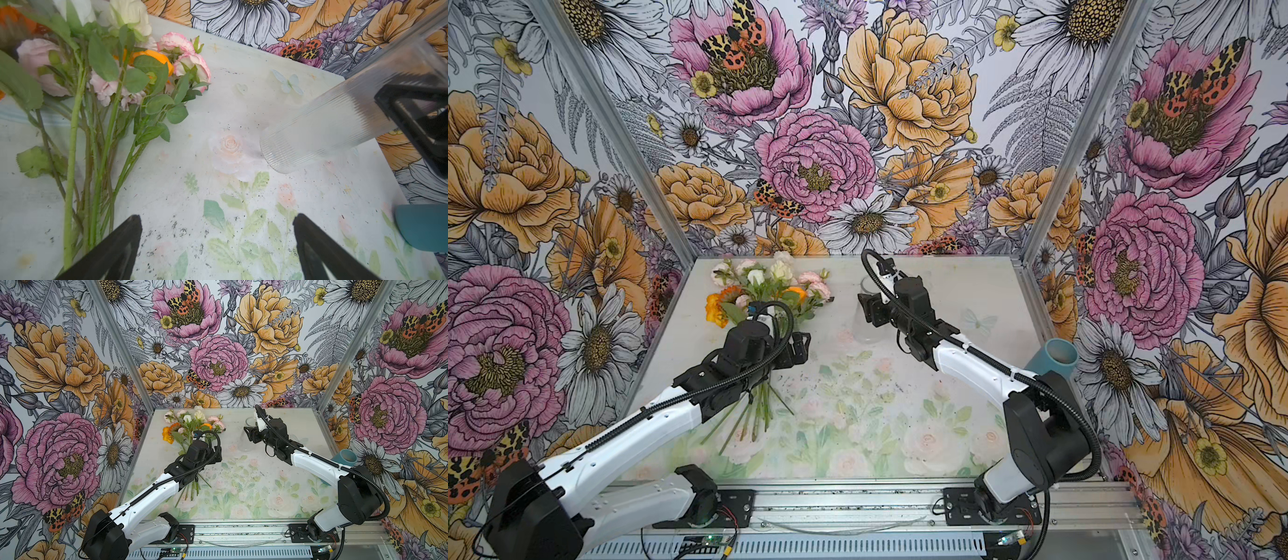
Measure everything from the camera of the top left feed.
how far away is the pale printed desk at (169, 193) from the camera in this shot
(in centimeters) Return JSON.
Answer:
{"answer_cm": 25.2}
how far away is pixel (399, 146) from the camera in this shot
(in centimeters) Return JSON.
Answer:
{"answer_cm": 55.7}
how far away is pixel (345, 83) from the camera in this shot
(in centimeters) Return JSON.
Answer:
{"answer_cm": 18.1}
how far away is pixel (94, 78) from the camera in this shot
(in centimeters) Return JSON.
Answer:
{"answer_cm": 21.7}
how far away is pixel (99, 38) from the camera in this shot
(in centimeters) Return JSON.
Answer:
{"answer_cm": 18.4}
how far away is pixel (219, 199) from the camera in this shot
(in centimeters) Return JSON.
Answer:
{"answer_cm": 27.5}
